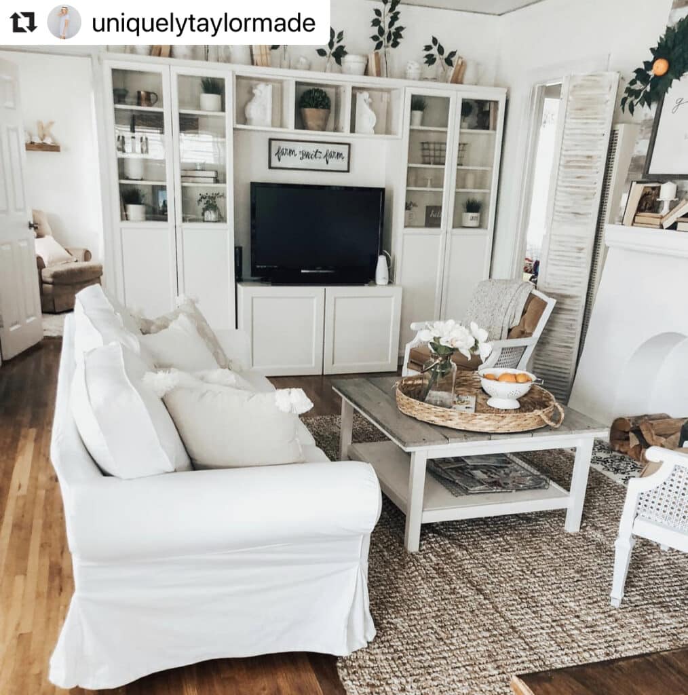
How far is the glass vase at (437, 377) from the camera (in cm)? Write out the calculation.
Edges: (441, 355), (436, 406)
Real size ≈ 21.1 cm
Apparent size = sqrt((441 - 436)^2 + (406 - 355)^2) = 51 px
Focal length ≈ 640 px
Depth = focal length * real size / apparent size = 640 * 21.1 / 51 = 264.8 cm
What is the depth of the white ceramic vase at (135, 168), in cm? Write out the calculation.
Edges: (134, 156), (134, 180)
Real size ≈ 16.2 cm
Apparent size = 180 - 156 = 24 px
Depth = focal length * real size / apparent size = 640 * 16.2 / 24 = 432.0 cm
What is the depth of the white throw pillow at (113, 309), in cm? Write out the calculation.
Edges: (85, 287), (138, 336)
Real size ≈ 29.9 cm
Apparent size = sqrt((138 - 85)^2 + (336 - 287)^2) = 72 px
Depth = focal length * real size / apparent size = 640 * 29.9 / 72 = 265.8 cm
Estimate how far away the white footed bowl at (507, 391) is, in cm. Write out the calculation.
Edges: (480, 378), (536, 378)
Real size ≈ 23.6 cm
Apparent size = 536 - 480 = 56 px
Depth = focal length * real size / apparent size = 640 * 23.6 / 56 = 269.7 cm
